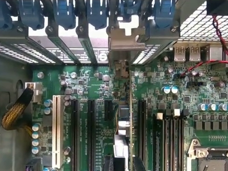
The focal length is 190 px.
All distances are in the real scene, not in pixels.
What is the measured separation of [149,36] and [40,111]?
0.548 feet

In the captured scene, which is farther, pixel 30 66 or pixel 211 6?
pixel 30 66

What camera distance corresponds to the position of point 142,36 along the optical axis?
4.97 inches

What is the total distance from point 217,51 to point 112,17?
144 mm

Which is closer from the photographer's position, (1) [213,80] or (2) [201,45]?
(2) [201,45]

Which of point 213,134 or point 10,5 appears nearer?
point 10,5

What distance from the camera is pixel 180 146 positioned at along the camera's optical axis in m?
0.23

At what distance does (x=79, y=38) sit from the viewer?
12.7 centimetres

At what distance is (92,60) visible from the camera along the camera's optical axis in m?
0.21

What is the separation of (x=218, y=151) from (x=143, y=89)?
12.0cm

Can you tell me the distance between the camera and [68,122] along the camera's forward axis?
22.7 centimetres

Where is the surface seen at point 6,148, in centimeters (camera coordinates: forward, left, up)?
(18.2, 11.0, -6.5)

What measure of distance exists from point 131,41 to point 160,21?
2.3cm

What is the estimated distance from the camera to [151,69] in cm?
23.5

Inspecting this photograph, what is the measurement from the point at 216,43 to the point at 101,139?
0.17 meters

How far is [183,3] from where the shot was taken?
4.67 inches

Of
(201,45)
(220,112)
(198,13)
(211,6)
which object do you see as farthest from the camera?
(220,112)

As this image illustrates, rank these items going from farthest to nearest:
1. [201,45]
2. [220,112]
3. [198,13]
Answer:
1. [220,112]
2. [201,45]
3. [198,13]

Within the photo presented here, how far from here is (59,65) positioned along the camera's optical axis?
9.10 inches

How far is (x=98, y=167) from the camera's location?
225 millimetres

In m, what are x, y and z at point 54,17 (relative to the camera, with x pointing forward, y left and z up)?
(0.110, 0.035, 0.041)

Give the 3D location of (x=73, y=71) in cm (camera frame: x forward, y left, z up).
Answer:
(23.2, 5.0, 1.7)

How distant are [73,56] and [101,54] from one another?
0.05 m
